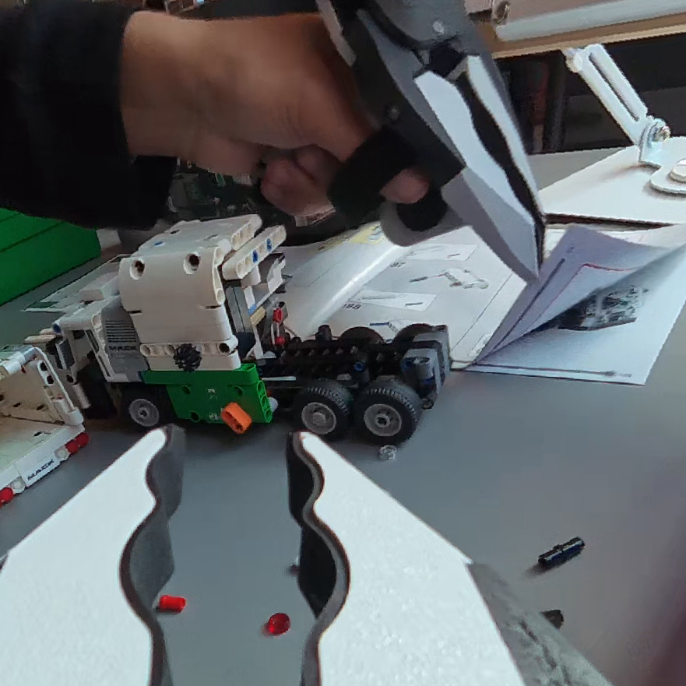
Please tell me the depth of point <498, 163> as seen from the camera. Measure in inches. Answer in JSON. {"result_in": 13.0}
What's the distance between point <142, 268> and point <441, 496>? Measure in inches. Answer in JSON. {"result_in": 7.1}
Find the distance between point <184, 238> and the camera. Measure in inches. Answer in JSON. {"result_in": 12.7}
